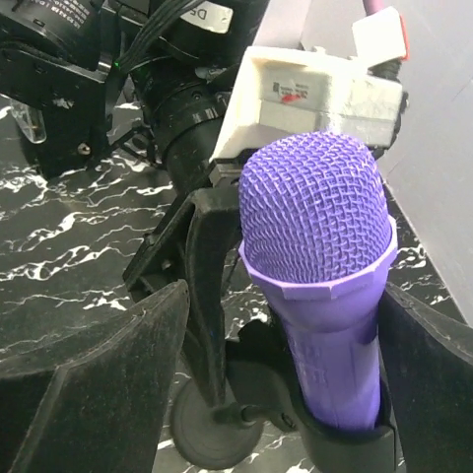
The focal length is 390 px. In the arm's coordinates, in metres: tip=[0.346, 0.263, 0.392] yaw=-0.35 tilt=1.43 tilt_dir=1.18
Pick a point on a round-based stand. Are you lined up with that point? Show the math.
Round-based stand: at (210, 443)
Where the gripper would land, going straight down: (280, 291)
Error right in the image ≈ 0.017 m, after correcting for the viewing angle (in raw pixels, the point is left of the landing spot)
Error up in the image ≈ -0.026 m
Image right, in the arm's axes = (cos(yaw), sin(yaw)) = (cos(-0.35), sin(-0.35)) = (0.939, -0.343)
Image up, in the arm's axes = (-sin(yaw), cos(yaw)) = (0.343, 0.939)
Move = error right × image right + error up × image up = 0.017 × (0.939, -0.343) + (-0.026) × (0.343, 0.939) = (0.007, -0.030) m
Target = tip + move = (0.346, 0.263) + (0.007, -0.030) = (0.353, 0.233) m
Distance to move = √(0.007² + (-0.030)²) = 0.031 m
Lined up (within 0.02 m)? 0.031 ≥ 0.02, so no
